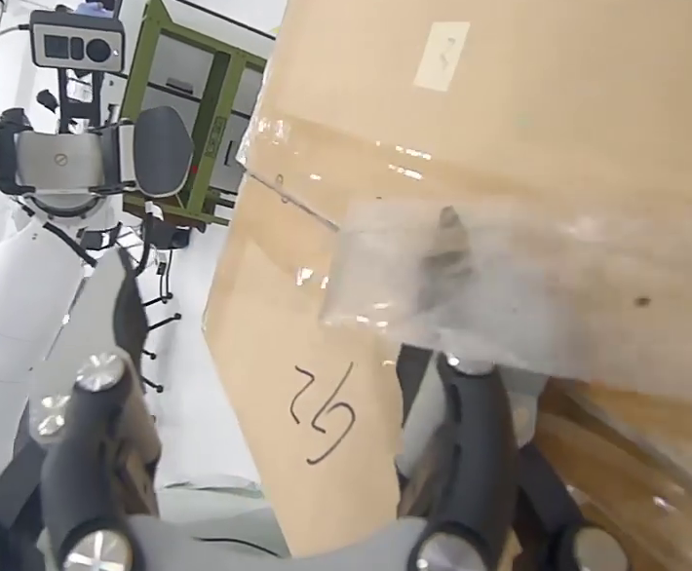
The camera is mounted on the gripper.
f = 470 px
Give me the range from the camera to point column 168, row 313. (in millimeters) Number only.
3486
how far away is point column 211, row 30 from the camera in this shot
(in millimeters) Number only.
1697
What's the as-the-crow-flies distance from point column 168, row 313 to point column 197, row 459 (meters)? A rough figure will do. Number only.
1.35
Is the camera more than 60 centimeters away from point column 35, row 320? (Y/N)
N.
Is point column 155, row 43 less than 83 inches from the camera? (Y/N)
Y.
